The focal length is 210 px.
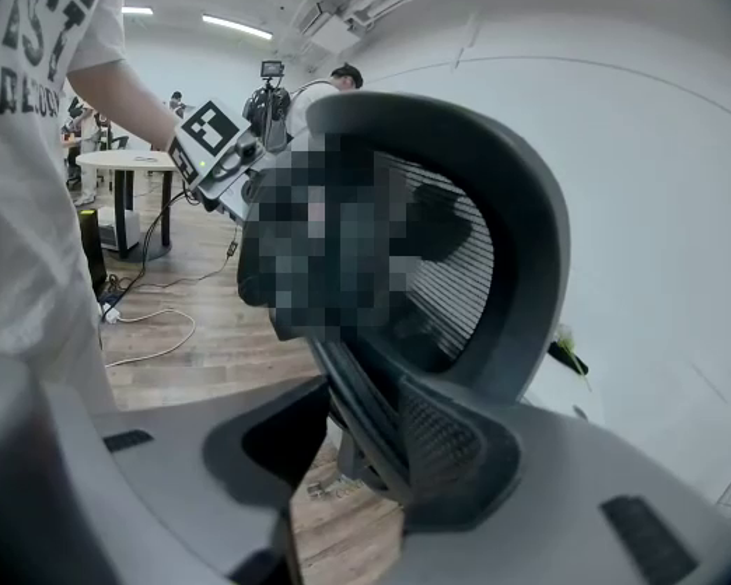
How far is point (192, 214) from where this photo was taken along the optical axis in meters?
1.959

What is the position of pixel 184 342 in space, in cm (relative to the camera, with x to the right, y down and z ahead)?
(-93.8, 28.2, 89.2)

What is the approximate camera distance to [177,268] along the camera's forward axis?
1.255m

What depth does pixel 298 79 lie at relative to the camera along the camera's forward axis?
119.74 inches

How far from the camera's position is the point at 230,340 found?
1044 mm

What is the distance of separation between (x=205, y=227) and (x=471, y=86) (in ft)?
8.856

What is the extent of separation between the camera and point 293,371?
3.538 feet

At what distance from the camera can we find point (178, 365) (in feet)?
2.580

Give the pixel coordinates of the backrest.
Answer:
(504,235)

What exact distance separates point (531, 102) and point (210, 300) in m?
2.242

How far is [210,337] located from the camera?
99.8 cm

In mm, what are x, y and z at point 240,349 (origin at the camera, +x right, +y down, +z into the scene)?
(-673, 318, 1034)

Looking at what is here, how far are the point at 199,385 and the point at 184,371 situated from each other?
4.26 inches

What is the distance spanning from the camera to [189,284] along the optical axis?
1203 mm
